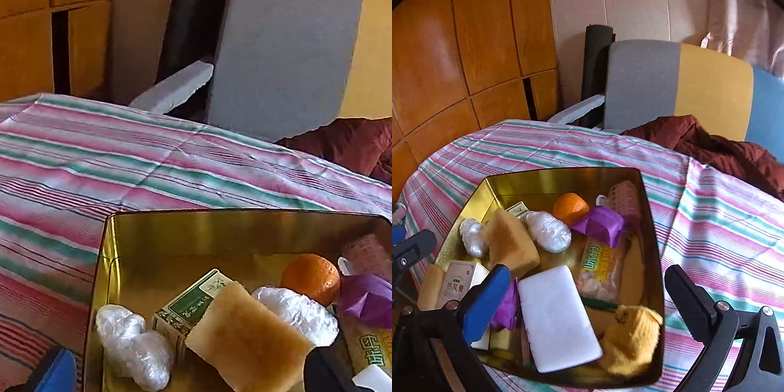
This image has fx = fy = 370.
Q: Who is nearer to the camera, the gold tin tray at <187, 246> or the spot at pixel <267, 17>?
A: gold tin tray at <187, 246>
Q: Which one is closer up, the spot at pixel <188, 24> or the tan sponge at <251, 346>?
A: tan sponge at <251, 346>
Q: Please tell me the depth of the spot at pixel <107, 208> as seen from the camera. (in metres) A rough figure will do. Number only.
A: 0.40
